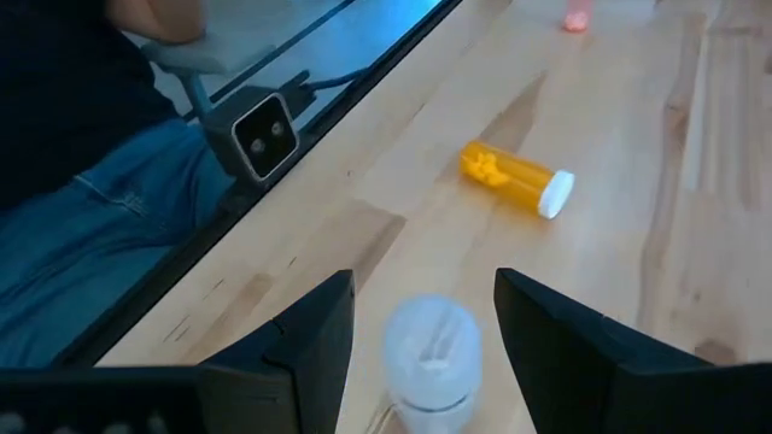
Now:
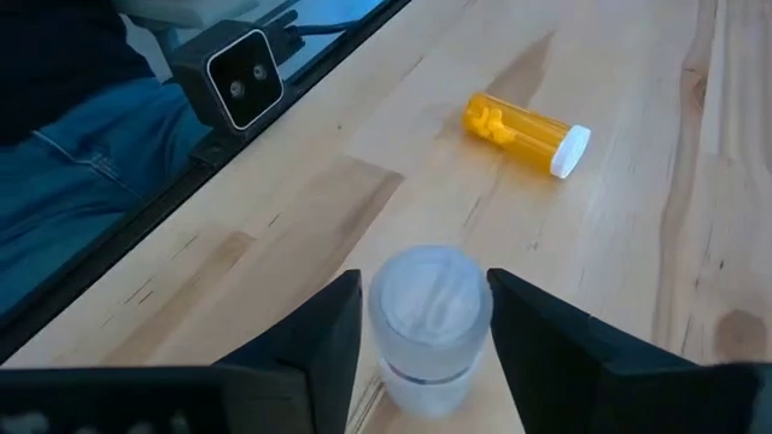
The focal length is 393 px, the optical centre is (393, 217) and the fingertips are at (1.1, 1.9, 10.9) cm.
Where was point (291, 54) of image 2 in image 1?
[305, 108]
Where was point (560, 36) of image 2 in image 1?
[551, 81]
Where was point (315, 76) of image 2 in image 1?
[328, 123]
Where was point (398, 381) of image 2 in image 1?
[408, 412]
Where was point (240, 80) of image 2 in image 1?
[261, 138]
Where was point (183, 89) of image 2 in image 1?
[211, 147]
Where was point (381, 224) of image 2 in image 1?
[388, 264]
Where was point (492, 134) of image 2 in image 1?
[487, 177]
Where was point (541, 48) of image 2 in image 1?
[531, 94]
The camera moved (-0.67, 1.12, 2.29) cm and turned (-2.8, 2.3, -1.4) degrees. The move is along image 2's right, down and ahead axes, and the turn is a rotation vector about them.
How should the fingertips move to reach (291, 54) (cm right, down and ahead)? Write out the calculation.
In image 1: (305, 108)
Lens distortion: small
With the camera's turn undone = (305, 108) rotated by (2.8, -2.3, 1.4) degrees = (290, 83)
Disparity in y = 83 - 54 = 29 px
Pixels from centre = 83 - 217 = -134 px
Depth = (focal length × move down - pixels from centre × move ahead) / disparity = (393 × 1.12 - (-134) × 2.29) / 29 = (440.16 - (-306.86)) / 29 = 747.02 / 29 = 25.8 cm
Right of the camera = (x - centre x) × depth / focal length = (291 - 393) × 25.8 / 393 = -6.7 cm
Down from the camera = (y - centre y) × depth / focal length = (54 - 217) × 25.8 / 393 = -10.7 cm
Offset = (right, down, depth) - fingertips = (-6.7, -10.7, 25.8) - (1.1, 1.9, 10.9) = (-7.8, -12.6, 14.9) cm
Is that point where the fingertips would close? no
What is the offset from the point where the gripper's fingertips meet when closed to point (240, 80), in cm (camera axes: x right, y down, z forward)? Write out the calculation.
In image 1: (261, 138)
Lens distortion: small
With the camera's turn undone = (261, 138) rotated by (2.8, -2.3, 1.4) degrees = (244, 113)
Disparity in y = 113 - 80 = 33 px
Pixels from centre = 113 - 217 = -104 px
Depth = (focal length × move down - pixels from centre × move ahead) / disparity = (393 × 1.12 - (-104) × 2.29) / 33 = (440.16 - (-238.16)) / 33 = 678.32 / 33 = 20.6 cm
Right of the camera ≈ -8.1 cm
Down from the camera ≈ -7.3 cm
Offset = (right, down, depth) - fingertips = (-8.1, -7.3, 20.6) - (1.1, 1.9, 10.9) = (-9.2, -9.2, 9.7) cm
Is that point where the fingertips would close? no
